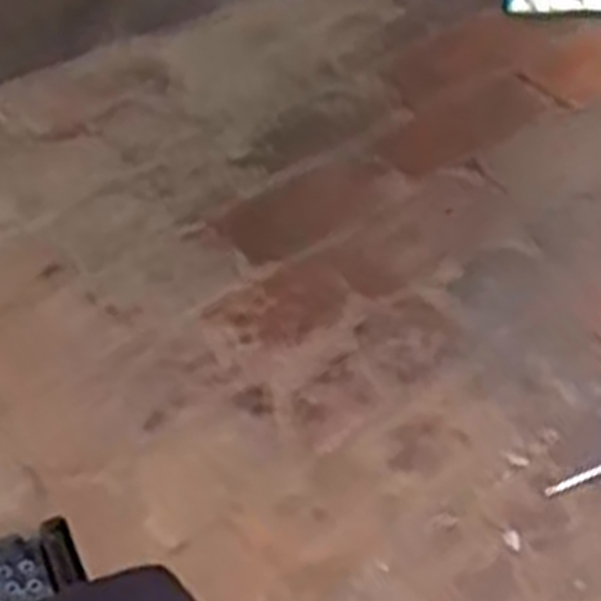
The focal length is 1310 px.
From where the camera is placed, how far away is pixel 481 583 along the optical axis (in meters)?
1.10

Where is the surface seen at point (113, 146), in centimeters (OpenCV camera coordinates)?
(-21.9, -18.0, 154.1)

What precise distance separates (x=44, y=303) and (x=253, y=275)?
0.22 meters

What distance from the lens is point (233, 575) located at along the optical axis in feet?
3.73

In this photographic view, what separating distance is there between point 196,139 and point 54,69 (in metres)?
0.23

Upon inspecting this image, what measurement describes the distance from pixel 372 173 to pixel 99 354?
383 millimetres

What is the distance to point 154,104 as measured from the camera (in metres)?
1.59

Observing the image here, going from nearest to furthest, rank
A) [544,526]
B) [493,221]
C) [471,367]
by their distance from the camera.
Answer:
[544,526]
[471,367]
[493,221]

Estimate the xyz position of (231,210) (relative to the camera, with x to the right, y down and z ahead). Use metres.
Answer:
(-0.076, -0.100, 1.455)

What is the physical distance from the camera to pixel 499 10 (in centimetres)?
169.7

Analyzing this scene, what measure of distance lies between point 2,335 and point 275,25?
0.57 m

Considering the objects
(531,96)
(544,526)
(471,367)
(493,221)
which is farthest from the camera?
(531,96)

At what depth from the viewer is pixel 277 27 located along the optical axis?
165.9cm

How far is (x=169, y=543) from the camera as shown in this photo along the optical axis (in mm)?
1164

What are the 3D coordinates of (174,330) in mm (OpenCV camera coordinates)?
(-127, 31, 1322)

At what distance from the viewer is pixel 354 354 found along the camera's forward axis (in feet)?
4.24

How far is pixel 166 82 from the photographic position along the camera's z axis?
1617mm

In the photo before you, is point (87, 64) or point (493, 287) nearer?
point (493, 287)

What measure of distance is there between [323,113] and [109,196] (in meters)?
0.29

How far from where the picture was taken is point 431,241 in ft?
4.59

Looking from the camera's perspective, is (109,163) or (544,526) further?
(109,163)

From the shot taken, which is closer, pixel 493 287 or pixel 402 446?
pixel 402 446

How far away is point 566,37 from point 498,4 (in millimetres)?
111
